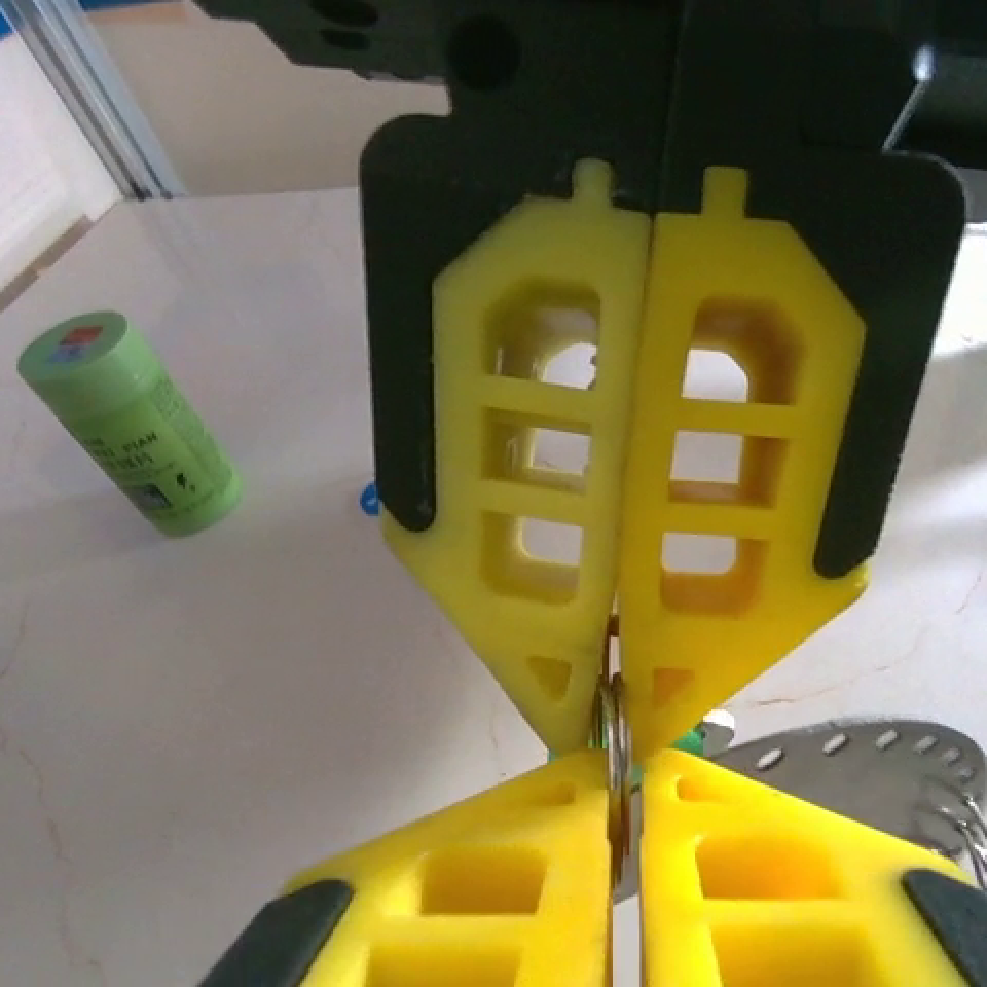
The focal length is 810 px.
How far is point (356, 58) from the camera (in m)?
0.087
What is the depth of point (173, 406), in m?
0.381
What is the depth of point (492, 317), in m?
0.074
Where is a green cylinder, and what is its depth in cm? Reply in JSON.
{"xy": [99, 375], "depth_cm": 34.6}
